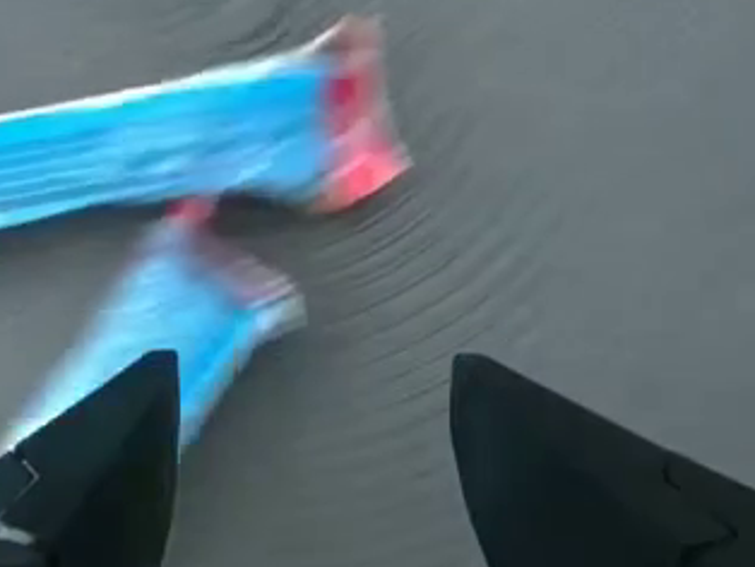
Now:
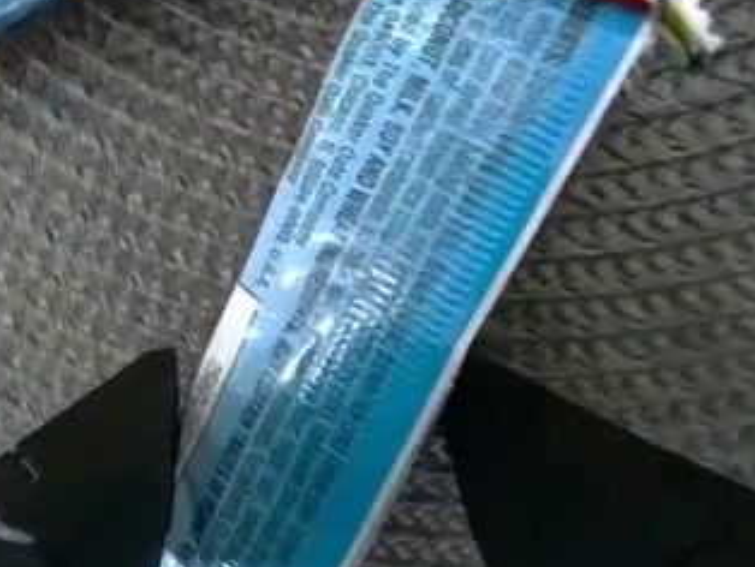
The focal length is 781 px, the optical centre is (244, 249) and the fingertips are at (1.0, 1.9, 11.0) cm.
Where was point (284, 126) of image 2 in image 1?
[68, 334]
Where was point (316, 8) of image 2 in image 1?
[89, 283]
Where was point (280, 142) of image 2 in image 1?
[62, 346]
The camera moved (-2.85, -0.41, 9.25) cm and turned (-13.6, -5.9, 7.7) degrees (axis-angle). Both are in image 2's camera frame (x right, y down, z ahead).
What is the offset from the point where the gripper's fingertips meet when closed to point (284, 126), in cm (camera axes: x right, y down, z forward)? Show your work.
Same point in image 1: (68, 334)
Lens distortion: small
Corrected for the turn = (68, 334) rotated by (13.6, 5.9, -7.7) degrees = (151, 165)
Disparity in x = 151 - 284 = -133 px
Pixels from centre = 151 - 244 = -93 px
Depth = (focal length × move right - pixels from centre × move ahead) / disparity = (781 × (-2.85) - (-93) × 9.25) / (-133) = (-2225.85 - (-860.25)) / (-133) = -1365.6 / (-133) = 10.3 cm
Right of the camera = (x - centre x) × depth / focal length = (284 - 244) × 10.3 / 781 = 0.5 cm
Down from the camera = (y - centre y) × depth / focal length = (126 - 249) × 10.3 / 781 = -1.6 cm
From the fingertips = (right, down, depth) - fingertips = (0.5, -1.6, 10.3) - (1.0, 1.9, 11.0) = (-0.5, -3.5, -0.7) cm
Between the fingers? no
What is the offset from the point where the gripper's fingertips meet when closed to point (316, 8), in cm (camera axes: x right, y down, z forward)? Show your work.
Same point in image 1: (89, 283)
Lens distortion: small
Corrected for the turn = (89, 283) rotated by (13.6, 5.9, -7.7) degrees = (163, 112)
Disparity in x = 163 - 316 = -153 px
Pixels from centre = 163 - 244 = -81 px
Depth = (focal length × move right - pixels from centre × move ahead) / disparity = (781 × (-2.85) - (-81) × 9.25) / (-153) = (-2225.85 - (-749.25)) / (-153) = -1476.6 / (-153) = 9.7 cm
Right of the camera = (x - centre x) × depth / focal length = (316 - 244) × 9.7 / 781 = 0.9 cm
Down from the camera = (y - centre y) × depth / focal length = (8 - 249) × 9.7 / 781 = -3.0 cm
From the fingertips = (right, down, depth) - fingertips = (0.9, -3.0, 9.7) - (1.0, 1.9, 11.0) = (-0.1, -4.9, -1.3) cm
Between the fingers? no
